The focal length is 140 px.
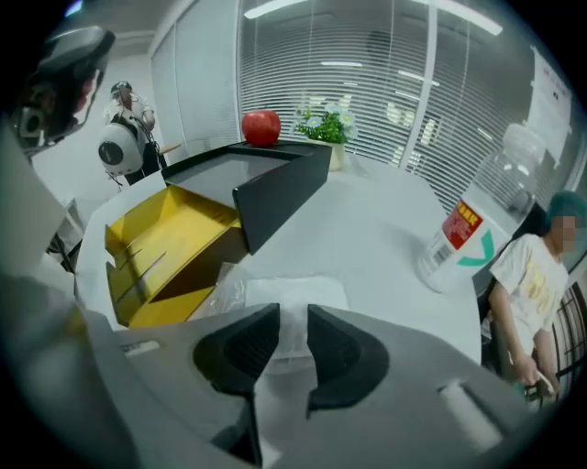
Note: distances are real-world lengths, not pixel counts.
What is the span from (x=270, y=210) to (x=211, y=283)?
9.4 cm

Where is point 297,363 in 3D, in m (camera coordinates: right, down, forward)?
(0.003, 0.113, 0.097)

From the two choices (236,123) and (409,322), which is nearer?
(409,322)

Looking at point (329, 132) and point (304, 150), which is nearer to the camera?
point (304, 150)

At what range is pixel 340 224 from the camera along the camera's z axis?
194mm

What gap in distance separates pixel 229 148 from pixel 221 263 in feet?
0.85

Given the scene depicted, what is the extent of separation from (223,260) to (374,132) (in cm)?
78.9

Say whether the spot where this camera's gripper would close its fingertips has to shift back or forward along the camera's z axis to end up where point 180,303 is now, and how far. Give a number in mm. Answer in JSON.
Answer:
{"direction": "back", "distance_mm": 20}

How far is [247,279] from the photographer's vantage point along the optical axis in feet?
0.42

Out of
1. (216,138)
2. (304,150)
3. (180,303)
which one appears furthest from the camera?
(216,138)

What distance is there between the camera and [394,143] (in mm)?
495

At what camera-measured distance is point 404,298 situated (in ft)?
0.38

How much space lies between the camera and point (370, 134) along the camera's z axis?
0.53 m

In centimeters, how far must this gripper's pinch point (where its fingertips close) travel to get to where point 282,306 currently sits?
0.9

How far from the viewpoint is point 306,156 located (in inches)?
6.83

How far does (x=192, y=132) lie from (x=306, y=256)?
6.353 feet

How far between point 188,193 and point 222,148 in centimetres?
11.7

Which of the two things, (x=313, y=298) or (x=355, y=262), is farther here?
(x=355, y=262)

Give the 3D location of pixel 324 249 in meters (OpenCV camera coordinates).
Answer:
(0.035, 0.017, 0.160)

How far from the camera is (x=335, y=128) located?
281 millimetres

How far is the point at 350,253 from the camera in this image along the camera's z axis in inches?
6.18

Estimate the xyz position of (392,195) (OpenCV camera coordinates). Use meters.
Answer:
(0.232, -0.095, 0.284)

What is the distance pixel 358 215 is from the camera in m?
0.21

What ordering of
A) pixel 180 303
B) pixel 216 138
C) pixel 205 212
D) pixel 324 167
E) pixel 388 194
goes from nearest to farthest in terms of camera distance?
pixel 180 303 < pixel 205 212 < pixel 324 167 < pixel 388 194 < pixel 216 138

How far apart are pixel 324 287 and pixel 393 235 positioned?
141 mm

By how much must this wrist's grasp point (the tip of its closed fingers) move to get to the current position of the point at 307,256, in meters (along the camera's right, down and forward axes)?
(0.021, -0.029, 0.045)

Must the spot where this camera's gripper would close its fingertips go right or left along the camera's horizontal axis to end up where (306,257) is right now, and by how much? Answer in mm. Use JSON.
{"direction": "right", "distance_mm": 20}
